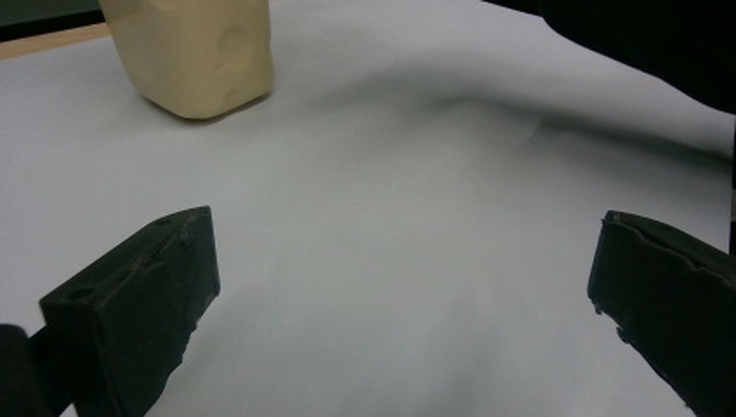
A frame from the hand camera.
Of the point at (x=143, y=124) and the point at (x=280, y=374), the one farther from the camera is the point at (x=143, y=124).
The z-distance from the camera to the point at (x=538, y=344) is 16 centimetres.
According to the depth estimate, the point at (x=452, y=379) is 15 centimetres from the camera.
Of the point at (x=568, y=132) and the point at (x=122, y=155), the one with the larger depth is the point at (x=568, y=132).
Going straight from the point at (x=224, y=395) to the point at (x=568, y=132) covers 29 centimetres.
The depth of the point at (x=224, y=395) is 14 centimetres.
